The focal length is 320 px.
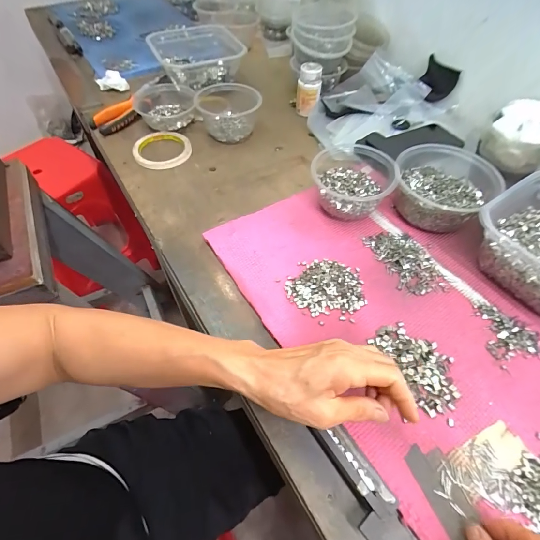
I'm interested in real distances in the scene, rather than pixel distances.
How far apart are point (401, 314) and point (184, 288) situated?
26.8 cm

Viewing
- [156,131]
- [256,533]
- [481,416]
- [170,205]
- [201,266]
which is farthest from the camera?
[256,533]

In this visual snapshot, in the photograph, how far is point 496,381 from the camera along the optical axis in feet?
1.10

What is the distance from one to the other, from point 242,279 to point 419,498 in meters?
0.28

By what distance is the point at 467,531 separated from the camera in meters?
0.26

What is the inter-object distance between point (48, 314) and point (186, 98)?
0.49 m

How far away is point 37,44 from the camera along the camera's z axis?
3.684ft

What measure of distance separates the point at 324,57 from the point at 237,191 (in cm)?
31.4

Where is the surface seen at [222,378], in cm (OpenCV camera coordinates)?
(-3.9, 8.9, 26.7)

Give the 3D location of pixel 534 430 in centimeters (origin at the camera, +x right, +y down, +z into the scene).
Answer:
(25.1, 15.2, 30.6)

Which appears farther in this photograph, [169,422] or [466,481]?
[169,422]

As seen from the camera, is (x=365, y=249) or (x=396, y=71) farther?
(x=396, y=71)

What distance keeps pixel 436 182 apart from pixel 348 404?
14.38 inches

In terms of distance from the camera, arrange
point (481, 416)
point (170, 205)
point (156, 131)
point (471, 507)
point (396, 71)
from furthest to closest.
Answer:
point (396, 71) > point (156, 131) > point (170, 205) > point (481, 416) > point (471, 507)

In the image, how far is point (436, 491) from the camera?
0.913 feet

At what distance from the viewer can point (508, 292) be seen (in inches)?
15.62

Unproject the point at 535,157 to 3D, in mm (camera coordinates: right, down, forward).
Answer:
(394, -167, 479)

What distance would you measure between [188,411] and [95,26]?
38.29 inches

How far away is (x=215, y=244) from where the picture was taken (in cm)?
43.7

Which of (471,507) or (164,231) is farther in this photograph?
(164,231)

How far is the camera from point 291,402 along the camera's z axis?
0.25m

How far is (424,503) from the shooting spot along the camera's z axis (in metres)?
0.27

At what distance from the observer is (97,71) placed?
0.70m
